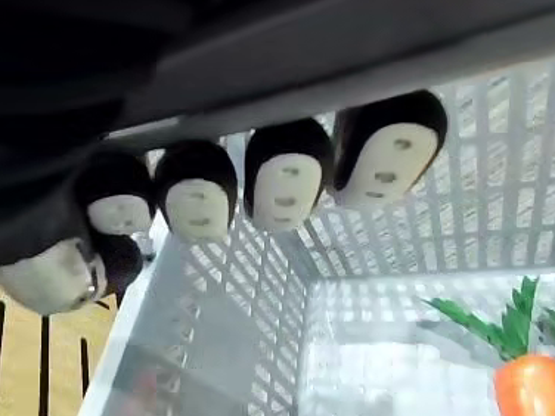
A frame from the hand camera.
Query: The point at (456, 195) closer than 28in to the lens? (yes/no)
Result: Yes
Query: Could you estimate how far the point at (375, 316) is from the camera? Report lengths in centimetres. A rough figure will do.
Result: 36cm
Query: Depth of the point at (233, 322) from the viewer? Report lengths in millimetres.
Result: 271mm
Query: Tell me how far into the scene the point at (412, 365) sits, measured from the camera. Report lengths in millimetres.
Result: 330mm
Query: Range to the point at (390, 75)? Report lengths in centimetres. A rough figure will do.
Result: 7cm
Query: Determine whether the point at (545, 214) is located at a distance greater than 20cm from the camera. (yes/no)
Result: Yes
